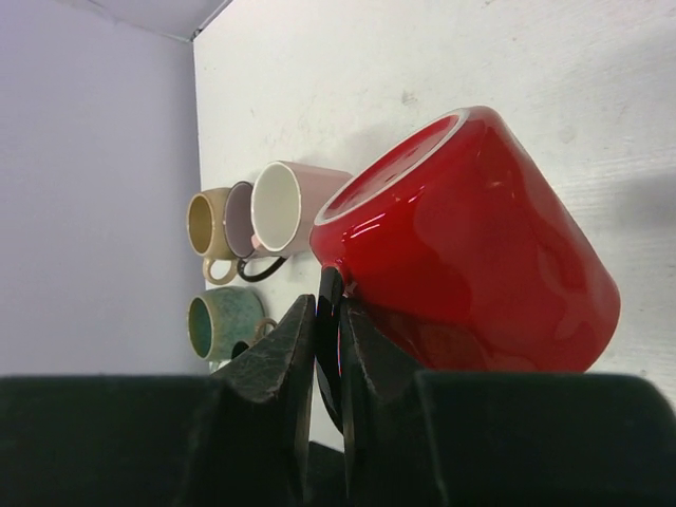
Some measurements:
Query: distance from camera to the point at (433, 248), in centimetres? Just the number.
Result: 12.1
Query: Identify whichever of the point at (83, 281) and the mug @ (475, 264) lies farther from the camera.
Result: point at (83, 281)
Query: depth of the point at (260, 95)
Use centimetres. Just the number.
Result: 59.8
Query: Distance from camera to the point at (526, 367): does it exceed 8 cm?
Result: Yes.
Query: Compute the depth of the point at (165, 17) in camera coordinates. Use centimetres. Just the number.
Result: 72.2
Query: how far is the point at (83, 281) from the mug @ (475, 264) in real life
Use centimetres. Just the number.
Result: 72.0
